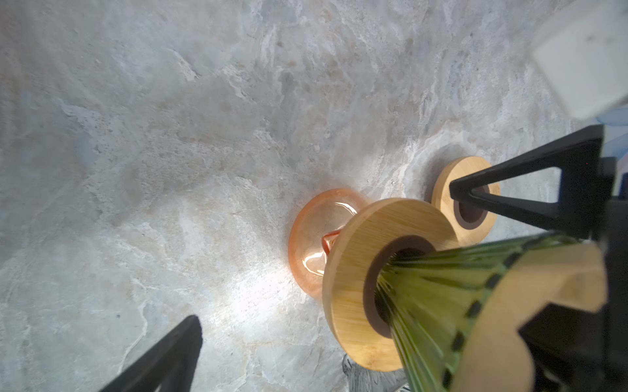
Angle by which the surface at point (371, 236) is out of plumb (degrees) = 88
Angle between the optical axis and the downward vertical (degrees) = 22
